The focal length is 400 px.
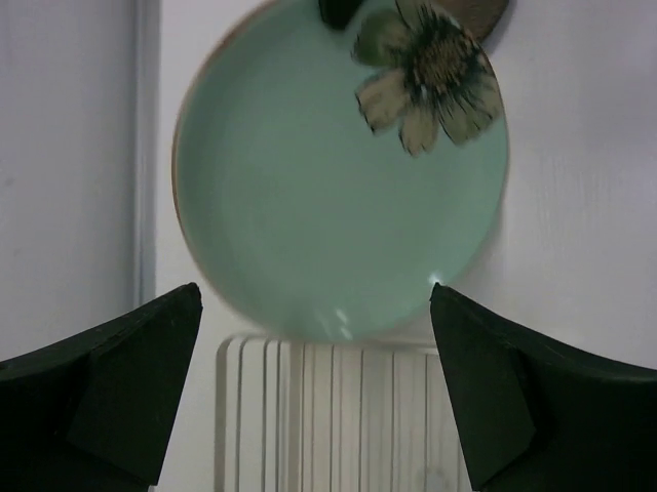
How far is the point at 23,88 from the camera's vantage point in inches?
17.89

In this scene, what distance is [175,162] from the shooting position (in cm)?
18.0

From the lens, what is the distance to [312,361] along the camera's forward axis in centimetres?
43.7

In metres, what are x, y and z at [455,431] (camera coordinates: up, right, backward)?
(-0.177, 0.118, -0.383)

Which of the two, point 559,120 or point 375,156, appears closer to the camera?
point 375,156

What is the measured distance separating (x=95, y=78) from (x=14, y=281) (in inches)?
11.15

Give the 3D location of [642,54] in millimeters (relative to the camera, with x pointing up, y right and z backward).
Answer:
(173, 279, -359)

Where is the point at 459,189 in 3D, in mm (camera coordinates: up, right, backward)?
(36, 80, -252)

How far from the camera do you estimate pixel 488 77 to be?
0.22m

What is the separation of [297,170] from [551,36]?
1.082ft

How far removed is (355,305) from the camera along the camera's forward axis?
0.25 m

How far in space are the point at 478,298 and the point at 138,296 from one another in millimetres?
443

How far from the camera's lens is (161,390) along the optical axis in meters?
0.12

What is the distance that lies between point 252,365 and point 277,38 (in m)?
0.38

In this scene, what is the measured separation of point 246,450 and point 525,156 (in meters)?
0.44

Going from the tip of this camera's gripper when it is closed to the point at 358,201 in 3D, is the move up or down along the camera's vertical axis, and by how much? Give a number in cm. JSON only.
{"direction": "up", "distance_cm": 4.5}

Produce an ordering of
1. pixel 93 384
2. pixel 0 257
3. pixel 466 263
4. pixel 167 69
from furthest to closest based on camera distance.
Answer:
pixel 167 69, pixel 0 257, pixel 466 263, pixel 93 384

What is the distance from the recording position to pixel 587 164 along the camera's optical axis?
369 mm

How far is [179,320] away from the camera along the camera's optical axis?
0.425ft

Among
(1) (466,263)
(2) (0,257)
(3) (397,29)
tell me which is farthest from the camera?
(2) (0,257)

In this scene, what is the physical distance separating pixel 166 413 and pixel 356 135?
0.16m

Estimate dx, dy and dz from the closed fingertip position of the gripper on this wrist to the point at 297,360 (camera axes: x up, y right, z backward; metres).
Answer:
(-0.107, -0.032, -0.295)

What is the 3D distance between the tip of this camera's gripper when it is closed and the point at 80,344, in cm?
7.8

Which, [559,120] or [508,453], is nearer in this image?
[508,453]

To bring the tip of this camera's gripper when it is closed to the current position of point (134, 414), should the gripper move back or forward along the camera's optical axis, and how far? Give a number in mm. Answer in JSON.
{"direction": "back", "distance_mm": 49}

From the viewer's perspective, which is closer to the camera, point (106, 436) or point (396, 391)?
point (106, 436)

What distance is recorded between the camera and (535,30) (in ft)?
1.28
